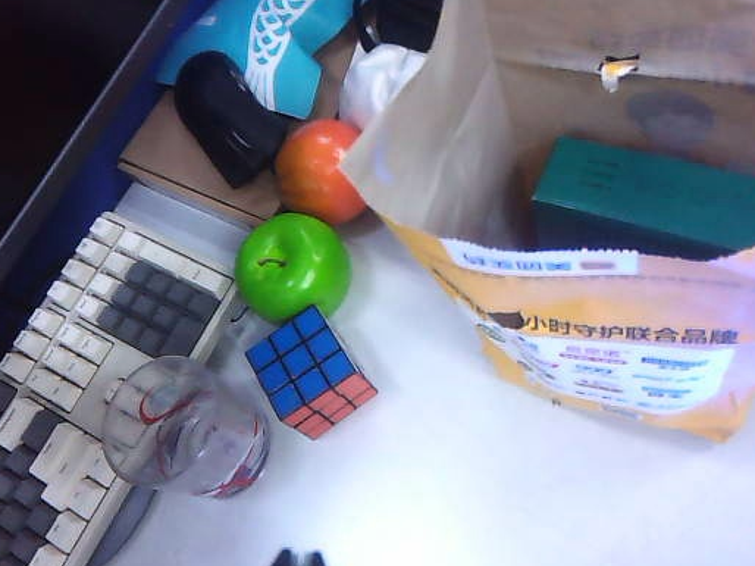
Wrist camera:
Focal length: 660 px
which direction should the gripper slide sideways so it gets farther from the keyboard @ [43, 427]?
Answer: right
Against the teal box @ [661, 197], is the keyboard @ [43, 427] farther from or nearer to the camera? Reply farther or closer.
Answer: farther
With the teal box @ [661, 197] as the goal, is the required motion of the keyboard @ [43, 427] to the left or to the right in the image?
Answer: right
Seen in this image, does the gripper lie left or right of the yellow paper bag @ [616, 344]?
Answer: left
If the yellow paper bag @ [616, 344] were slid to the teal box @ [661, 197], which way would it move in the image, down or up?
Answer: up
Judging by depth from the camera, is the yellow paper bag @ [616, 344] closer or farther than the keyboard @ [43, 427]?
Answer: closer
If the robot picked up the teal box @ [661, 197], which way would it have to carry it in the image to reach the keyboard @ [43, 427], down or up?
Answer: down
